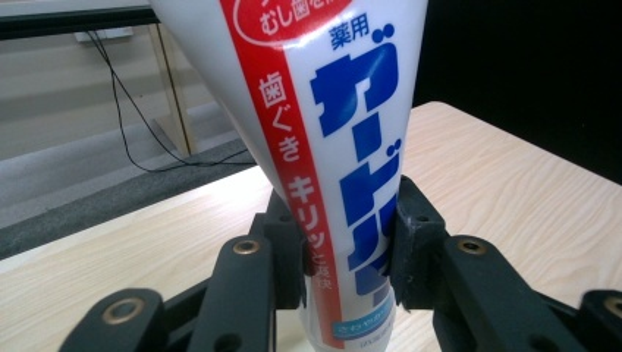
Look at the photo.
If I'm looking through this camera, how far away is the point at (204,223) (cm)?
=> 37.3 centimeters
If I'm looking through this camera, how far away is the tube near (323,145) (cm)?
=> 6.3 centimeters
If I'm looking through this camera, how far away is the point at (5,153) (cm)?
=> 104.9 centimeters
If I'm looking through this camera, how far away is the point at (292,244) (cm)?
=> 7.7 centimeters
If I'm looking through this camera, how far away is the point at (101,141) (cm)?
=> 129.8 centimeters
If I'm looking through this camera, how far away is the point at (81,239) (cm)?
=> 34.9 centimeters
